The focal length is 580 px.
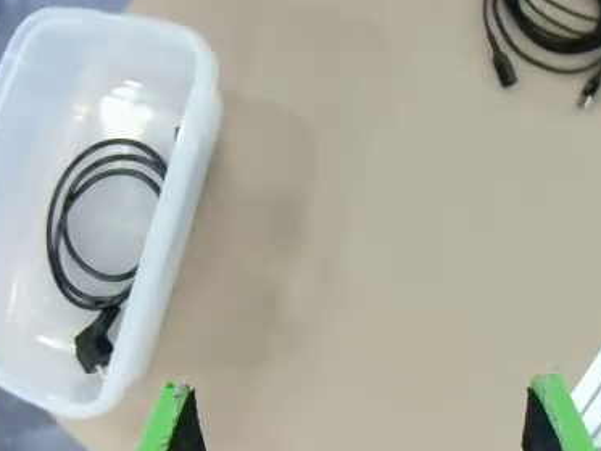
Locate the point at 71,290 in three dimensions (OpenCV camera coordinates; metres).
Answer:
(-0.221, 0.061, 0.532)

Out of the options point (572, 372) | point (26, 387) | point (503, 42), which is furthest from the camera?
point (503, 42)

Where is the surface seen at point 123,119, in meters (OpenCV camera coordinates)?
(-0.182, -0.107, 0.574)

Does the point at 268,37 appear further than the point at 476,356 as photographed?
Yes

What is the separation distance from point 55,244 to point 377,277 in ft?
1.040

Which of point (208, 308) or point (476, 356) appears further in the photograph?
point (208, 308)

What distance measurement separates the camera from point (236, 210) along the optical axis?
551 mm

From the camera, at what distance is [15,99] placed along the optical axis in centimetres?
50.3

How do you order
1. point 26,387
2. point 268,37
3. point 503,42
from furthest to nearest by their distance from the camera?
1. point 268,37
2. point 503,42
3. point 26,387

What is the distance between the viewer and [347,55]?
553 mm

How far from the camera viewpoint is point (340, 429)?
1.673ft

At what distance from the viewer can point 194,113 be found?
45.1cm

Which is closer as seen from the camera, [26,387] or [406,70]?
[26,387]

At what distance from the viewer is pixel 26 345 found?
0.547 m

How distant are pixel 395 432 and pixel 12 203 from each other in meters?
0.430

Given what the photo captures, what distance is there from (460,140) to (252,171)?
19.7 cm

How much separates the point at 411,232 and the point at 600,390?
322 millimetres

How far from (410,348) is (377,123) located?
211 millimetres

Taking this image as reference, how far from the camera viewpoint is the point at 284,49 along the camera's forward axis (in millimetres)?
564

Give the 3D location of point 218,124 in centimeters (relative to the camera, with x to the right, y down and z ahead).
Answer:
(-8.0, -9.6, 55.3)

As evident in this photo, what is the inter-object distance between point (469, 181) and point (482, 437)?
0.776ft

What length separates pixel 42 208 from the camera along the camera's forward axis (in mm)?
568

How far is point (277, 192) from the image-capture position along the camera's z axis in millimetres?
546
